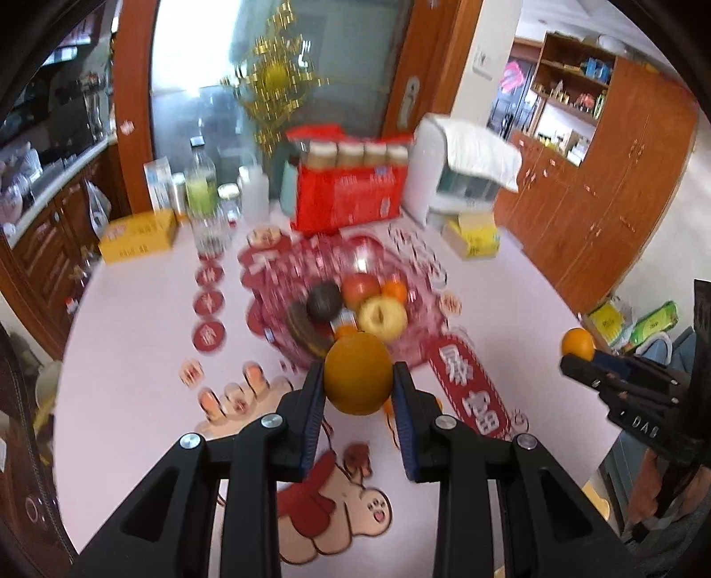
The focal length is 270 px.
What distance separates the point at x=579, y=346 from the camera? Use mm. around 158 millimetres
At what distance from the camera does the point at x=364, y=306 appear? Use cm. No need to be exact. around 40 centimetres
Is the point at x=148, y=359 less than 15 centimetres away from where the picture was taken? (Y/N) N
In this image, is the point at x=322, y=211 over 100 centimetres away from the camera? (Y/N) N
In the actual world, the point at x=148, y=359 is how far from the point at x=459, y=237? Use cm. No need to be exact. around 69 centimetres
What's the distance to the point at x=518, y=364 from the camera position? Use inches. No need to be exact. around 17 inches
